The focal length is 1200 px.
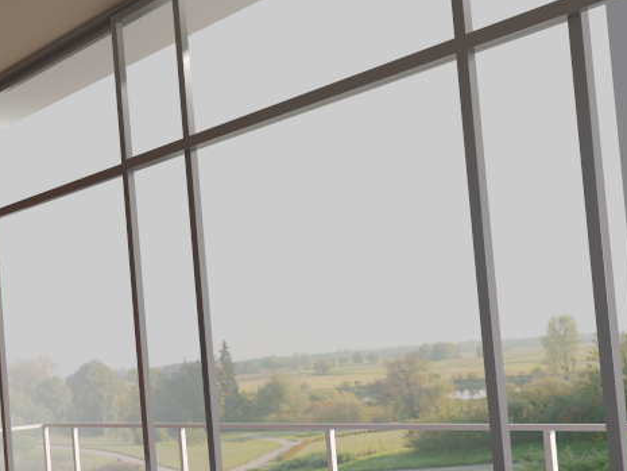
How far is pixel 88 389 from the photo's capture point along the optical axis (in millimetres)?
24448

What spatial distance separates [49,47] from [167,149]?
1290 mm

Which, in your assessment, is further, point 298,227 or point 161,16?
point 298,227

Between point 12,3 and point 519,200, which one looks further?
point 519,200

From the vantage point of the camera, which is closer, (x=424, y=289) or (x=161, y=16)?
(x=161, y=16)

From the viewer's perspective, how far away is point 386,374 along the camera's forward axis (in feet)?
80.1

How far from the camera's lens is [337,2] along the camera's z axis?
2514 centimetres

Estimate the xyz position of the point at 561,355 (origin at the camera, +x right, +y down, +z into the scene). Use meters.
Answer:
(4.94, 2.42, 24.39)

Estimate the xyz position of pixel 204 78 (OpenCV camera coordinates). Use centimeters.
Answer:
(-228, -325, 2502)

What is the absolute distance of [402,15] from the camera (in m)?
25.1

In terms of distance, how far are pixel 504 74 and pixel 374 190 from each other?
11.5ft

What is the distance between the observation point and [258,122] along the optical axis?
15.9 ft

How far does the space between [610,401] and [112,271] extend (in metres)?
21.7

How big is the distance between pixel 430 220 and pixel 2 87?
18315 millimetres

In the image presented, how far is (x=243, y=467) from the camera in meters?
24.2

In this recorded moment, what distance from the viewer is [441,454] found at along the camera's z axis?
24233 mm

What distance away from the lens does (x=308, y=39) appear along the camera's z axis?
2507cm

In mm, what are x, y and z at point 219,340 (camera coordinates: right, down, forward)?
(-1941, 2165, 24500)

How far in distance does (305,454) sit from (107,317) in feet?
16.3

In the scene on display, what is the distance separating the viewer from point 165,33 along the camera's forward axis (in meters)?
6.30

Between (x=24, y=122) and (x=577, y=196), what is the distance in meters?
11.5

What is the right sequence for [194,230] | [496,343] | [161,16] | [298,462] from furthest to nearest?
[298,462] → [161,16] → [194,230] → [496,343]

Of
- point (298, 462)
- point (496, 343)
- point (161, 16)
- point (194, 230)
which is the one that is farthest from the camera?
point (298, 462)
